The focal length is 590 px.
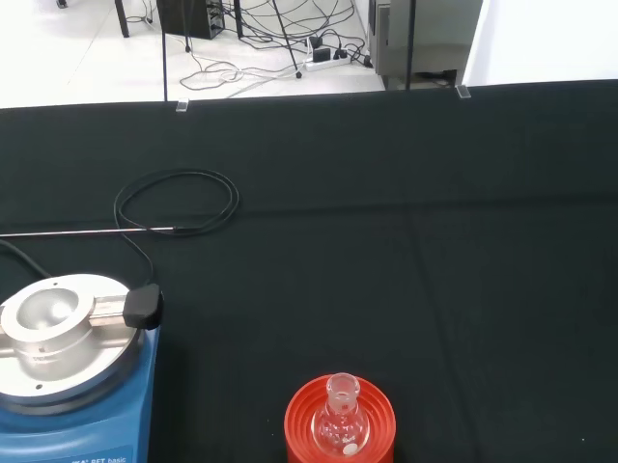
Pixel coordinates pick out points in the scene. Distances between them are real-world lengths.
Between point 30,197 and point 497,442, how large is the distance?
2.235 feet

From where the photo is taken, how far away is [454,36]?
2.220 meters

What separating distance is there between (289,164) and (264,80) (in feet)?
6.218

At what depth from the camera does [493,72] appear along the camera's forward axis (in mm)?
2060

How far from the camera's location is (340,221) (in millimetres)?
780

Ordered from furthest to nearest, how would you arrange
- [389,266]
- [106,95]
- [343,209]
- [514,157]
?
[106,95] > [514,157] > [343,209] > [389,266]

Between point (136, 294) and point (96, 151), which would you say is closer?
point (136, 294)

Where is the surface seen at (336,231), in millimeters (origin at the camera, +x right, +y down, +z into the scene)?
(32, -1, 763)

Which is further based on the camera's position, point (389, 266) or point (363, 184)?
point (363, 184)

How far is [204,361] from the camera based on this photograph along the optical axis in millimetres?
611

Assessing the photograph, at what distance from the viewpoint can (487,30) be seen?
206.8 centimetres

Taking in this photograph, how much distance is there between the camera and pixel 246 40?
3.005 m

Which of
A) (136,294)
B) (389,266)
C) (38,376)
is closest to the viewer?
(38,376)

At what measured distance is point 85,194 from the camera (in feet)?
2.754

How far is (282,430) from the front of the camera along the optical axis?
21.62 inches

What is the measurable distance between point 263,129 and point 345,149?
0.478 ft

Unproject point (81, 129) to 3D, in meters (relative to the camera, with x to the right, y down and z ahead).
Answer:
(-0.378, -0.169, 0.976)

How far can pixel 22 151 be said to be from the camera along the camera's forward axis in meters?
0.928

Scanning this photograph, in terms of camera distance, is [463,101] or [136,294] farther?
[463,101]

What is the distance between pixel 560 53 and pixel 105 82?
74.29 inches

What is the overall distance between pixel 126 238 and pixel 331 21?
269.2cm

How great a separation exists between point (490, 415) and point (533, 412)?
4.1cm

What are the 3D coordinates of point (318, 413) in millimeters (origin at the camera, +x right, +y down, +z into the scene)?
(5, 154, 503)
